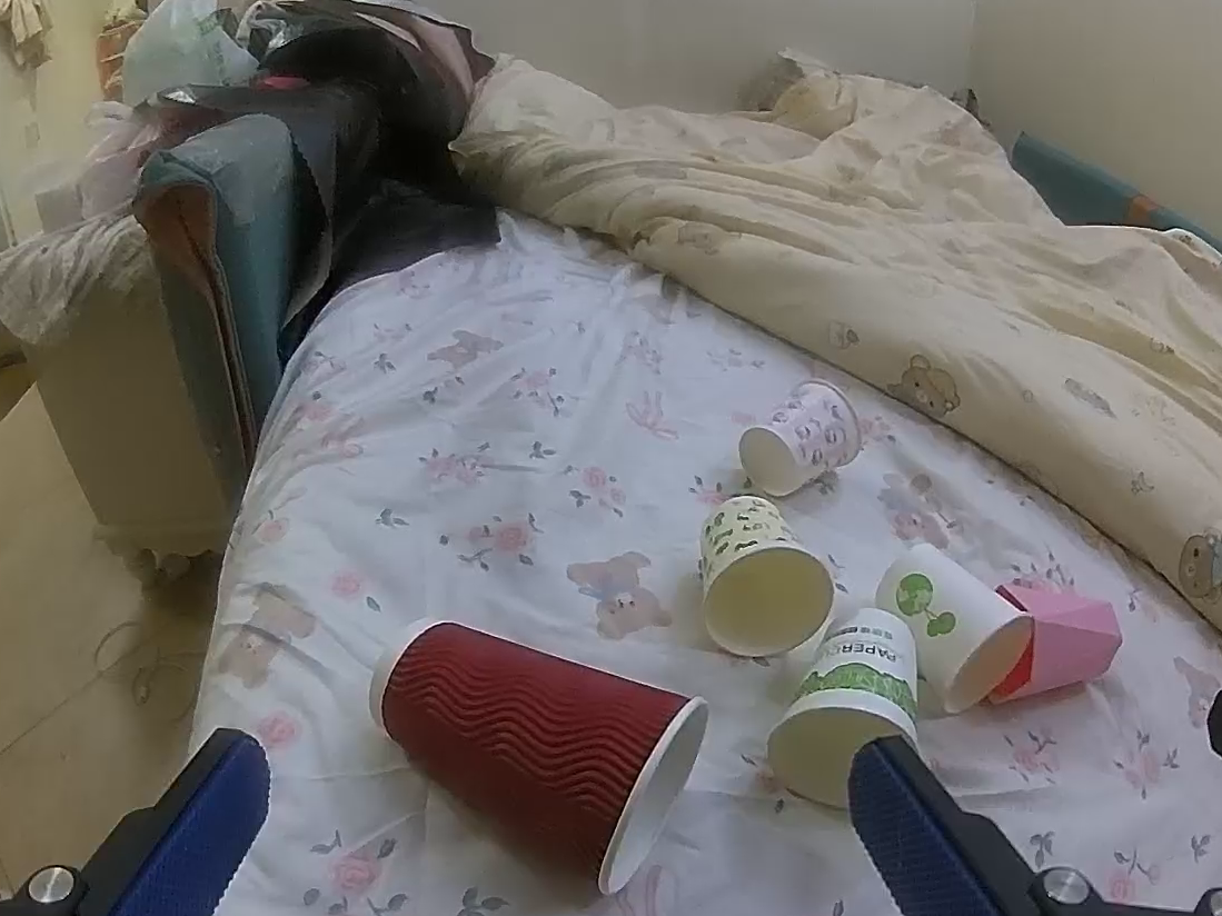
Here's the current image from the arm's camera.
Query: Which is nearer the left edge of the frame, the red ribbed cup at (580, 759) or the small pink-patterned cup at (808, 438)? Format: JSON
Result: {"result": "the red ribbed cup"}
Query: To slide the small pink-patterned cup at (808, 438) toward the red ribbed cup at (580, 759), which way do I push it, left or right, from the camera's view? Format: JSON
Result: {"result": "left"}
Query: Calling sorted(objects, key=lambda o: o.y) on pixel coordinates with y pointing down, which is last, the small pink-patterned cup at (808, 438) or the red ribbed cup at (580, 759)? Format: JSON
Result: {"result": "the red ribbed cup"}
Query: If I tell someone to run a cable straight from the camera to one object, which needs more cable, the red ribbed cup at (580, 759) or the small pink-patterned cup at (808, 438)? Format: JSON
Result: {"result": "the small pink-patterned cup"}
